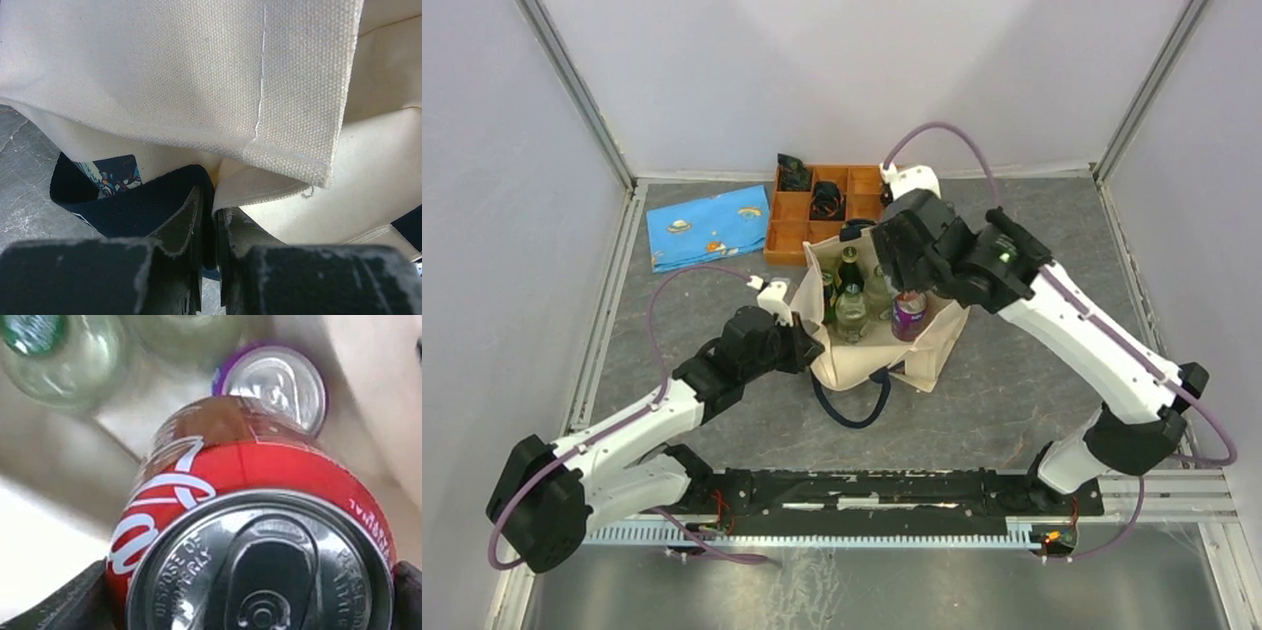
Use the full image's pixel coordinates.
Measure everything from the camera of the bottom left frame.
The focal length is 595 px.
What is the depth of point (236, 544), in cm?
11.7
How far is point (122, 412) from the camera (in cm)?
40.7
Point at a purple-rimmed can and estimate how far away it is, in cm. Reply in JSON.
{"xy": [270, 383], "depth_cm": 30.5}
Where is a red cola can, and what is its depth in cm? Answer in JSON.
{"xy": [263, 627], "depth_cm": 12.1}
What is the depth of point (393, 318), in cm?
19.4
